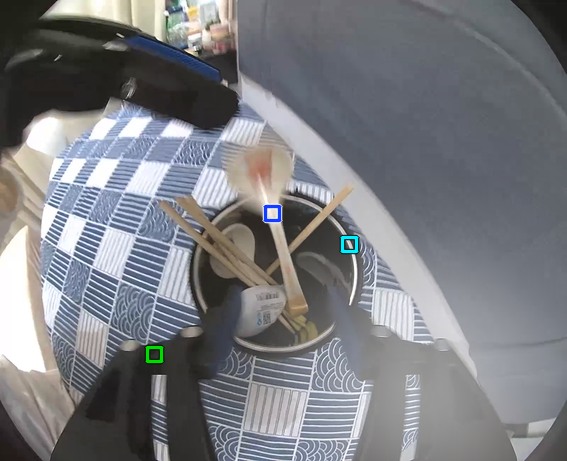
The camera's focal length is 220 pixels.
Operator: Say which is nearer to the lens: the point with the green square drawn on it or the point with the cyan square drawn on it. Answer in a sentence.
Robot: Pretty sure it's the point with the green square drawn on it.
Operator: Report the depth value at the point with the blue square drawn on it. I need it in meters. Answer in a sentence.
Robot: Its depth is about 0.139 m.
